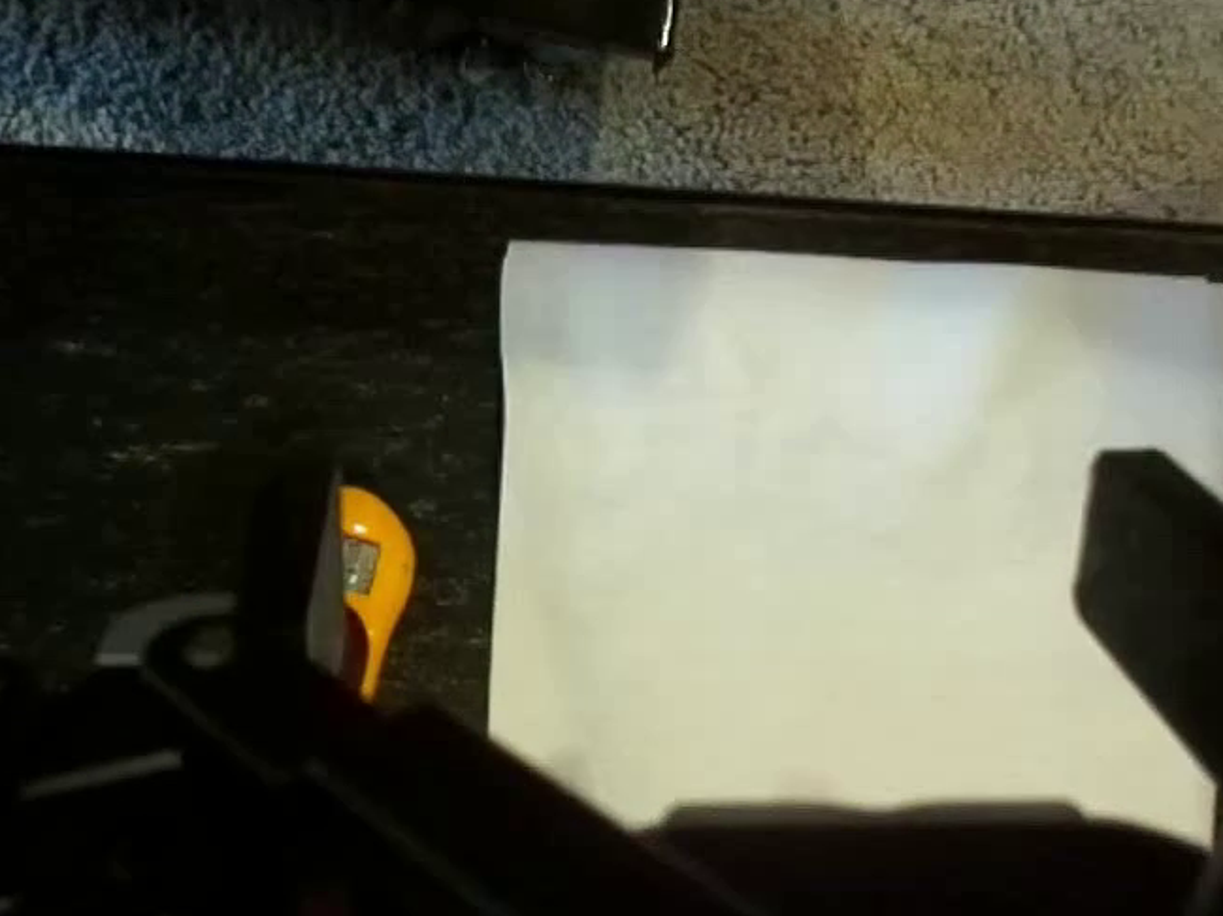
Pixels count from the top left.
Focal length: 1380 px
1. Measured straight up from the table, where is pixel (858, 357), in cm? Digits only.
0.0
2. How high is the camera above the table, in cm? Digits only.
28.8
